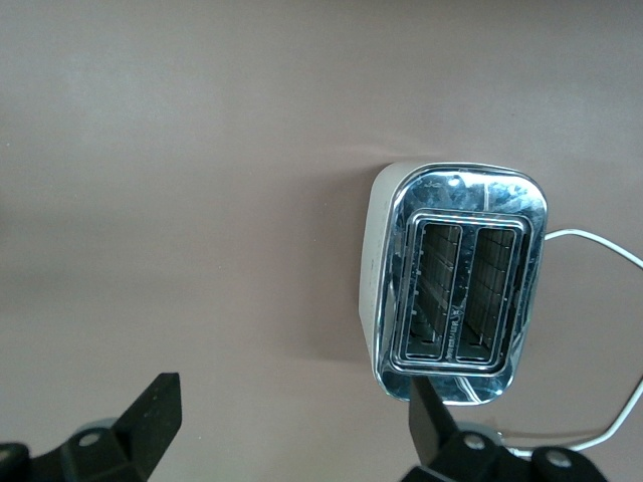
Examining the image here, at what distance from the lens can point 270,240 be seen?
1.795 ft

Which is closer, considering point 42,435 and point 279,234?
point 279,234

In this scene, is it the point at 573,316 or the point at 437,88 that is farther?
the point at 573,316

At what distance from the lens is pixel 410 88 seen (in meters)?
0.51

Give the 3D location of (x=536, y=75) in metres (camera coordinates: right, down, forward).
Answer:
(0.278, -0.219, 0.504)

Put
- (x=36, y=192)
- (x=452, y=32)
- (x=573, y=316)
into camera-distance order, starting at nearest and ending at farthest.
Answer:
(x=452, y=32), (x=36, y=192), (x=573, y=316)

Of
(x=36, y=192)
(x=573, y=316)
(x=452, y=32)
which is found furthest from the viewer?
(x=573, y=316)

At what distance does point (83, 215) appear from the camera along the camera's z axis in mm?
536

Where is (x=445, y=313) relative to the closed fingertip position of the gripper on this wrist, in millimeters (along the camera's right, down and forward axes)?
(132, 11, 223)

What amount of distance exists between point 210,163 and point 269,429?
0.42 m

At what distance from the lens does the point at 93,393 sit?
0.60 metres

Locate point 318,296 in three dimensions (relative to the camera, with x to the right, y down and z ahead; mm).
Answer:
(-7, 79, 566)

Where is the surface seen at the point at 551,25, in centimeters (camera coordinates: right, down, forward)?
(29.0, -27.8, 49.2)

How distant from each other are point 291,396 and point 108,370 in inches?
11.16

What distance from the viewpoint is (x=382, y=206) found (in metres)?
0.41

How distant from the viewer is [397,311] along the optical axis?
38.2 centimetres

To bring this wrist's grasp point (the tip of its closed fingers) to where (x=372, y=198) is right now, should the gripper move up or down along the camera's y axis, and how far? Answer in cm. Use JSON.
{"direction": "up", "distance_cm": 11.6}

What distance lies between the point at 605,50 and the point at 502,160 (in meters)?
0.18

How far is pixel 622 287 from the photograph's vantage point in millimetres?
569

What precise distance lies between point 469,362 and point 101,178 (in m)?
0.51

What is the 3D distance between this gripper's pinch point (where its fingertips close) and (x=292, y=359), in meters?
0.44

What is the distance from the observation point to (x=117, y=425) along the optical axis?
11.3 centimetres

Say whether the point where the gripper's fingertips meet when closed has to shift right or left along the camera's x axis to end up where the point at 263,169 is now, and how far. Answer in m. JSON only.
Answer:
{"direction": "left", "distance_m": 0.071}

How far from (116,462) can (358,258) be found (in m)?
0.47

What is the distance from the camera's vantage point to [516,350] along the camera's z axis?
0.39m

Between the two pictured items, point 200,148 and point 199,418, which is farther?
point 199,418

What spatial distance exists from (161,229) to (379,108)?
341mm
